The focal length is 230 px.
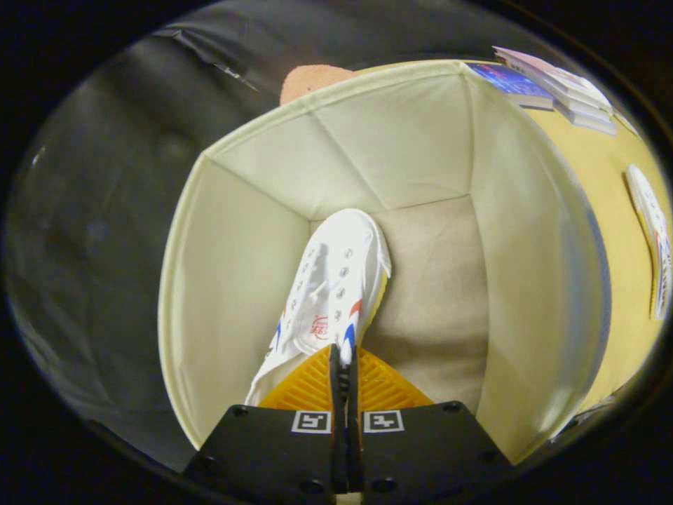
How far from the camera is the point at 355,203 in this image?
0.717ft

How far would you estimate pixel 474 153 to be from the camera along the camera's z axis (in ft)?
0.437

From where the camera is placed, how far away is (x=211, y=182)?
13.7 centimetres

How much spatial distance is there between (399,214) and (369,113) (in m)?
0.135

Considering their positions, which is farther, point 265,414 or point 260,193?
point 260,193

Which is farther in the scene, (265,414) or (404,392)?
(404,392)

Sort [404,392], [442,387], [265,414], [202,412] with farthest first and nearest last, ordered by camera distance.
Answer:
[442,387], [202,412], [404,392], [265,414]

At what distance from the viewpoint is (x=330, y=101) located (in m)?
0.099

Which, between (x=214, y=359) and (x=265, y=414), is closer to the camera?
(x=265, y=414)

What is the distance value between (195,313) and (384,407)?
0.123 m

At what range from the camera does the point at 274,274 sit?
7.88 inches

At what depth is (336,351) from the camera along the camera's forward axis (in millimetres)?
127

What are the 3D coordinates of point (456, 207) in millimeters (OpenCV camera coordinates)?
(118, -53, 202)

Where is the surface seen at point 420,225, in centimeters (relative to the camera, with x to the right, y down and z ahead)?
(8.2, -3.1, 21.3)

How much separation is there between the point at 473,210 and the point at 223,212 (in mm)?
219

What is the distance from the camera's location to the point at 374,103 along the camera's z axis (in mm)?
100

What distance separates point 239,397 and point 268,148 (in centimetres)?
21.5

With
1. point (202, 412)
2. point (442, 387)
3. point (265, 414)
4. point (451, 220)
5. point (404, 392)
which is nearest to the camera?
point (265, 414)

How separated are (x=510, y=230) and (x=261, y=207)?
0.613ft

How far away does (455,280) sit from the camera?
18.4 centimetres

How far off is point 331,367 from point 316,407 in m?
0.034

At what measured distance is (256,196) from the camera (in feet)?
0.597

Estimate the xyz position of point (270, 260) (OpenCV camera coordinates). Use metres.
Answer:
(-0.058, 0.008, 0.197)
